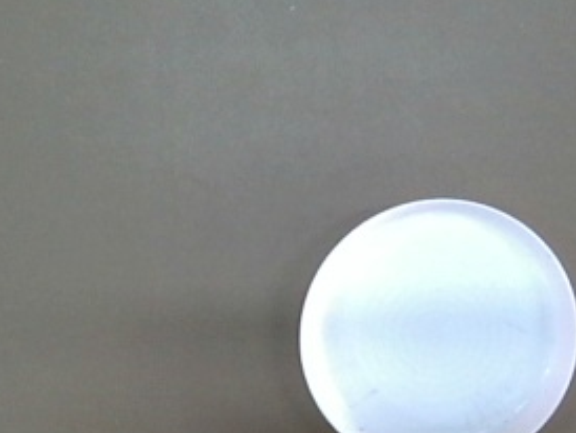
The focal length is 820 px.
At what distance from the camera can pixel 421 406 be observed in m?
0.549

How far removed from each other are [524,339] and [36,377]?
1.112 feet

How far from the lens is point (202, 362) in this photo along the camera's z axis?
1.834 ft

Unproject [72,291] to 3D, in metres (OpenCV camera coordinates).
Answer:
(-0.147, 0.052, 0.561)

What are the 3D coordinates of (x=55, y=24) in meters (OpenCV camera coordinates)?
(-0.150, -0.123, 0.554)

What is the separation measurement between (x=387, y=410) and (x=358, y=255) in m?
0.110

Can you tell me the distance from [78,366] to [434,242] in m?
0.259

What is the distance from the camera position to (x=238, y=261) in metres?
0.555

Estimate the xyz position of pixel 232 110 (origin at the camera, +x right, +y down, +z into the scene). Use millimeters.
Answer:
(-36, -68, 550)

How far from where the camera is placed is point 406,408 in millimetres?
550

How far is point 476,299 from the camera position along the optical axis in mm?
546

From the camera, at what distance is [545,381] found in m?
0.537

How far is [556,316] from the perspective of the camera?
536mm

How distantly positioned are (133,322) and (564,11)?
0.351 meters

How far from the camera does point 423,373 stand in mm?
549

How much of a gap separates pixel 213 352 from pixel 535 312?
22.2 centimetres

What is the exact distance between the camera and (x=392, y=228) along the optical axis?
54.4 cm

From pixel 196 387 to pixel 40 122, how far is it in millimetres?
205
